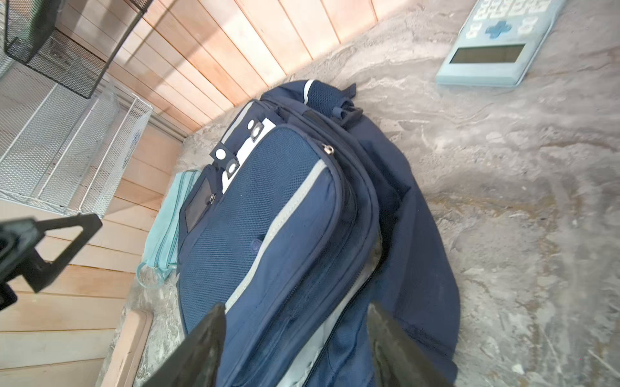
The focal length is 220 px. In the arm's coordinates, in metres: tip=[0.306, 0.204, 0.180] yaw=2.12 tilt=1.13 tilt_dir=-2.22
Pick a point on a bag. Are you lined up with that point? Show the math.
Bag: pixel (311, 237)
Going straight down, the gripper lands at: (397, 319)
Offset right in the image ≈ -0.017 m
Offset up in the image ≈ 0.047 m
Image right, in the arm's axes = (cos(yaw), sin(yaw)) = (cos(2.12), sin(2.12)) = (-0.522, 0.853)
Image up, in the arm's axes = (-sin(yaw), cos(yaw)) = (-0.853, -0.522)
Move = offset right × image right + offset up × image up = -0.017 × (-0.522, 0.853) + 0.047 × (-0.853, -0.522) = (-0.031, -0.039) m
New position = tip + move = (0.306, 0.204) + (-0.031, -0.039) = (0.275, 0.165) m
Length of the move = √((-0.031)² + (-0.039)²) = 0.050 m
Lined up (within 0.02 m)? 0.050 ≥ 0.02, so no
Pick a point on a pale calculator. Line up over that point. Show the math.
Pale calculator: pixel (507, 27)
Going straight down, the gripper lands at: (397, 319)
Offset right in the image ≈ 0.178 m
Offset up in the image ≈ 0.253 m
Image right, in the arm's axes = (cos(yaw), sin(yaw)) = (cos(2.12), sin(2.12)) = (-0.522, 0.853)
Image up, in the arm's axes = (-sin(yaw), cos(yaw)) = (-0.853, -0.522)
Move = offset right × image right + offset up × image up = 0.178 × (-0.522, 0.853) + 0.253 × (-0.853, -0.522) = (-0.309, 0.020) m
New position = tip + move = (0.306, 0.204) + (-0.309, 0.020) = (-0.003, 0.224) m
Length of the move = √((-0.309)² + 0.020²) = 0.310 m
Lined up before the move (within 0.02 m)? 0.310 ≥ 0.02, so no
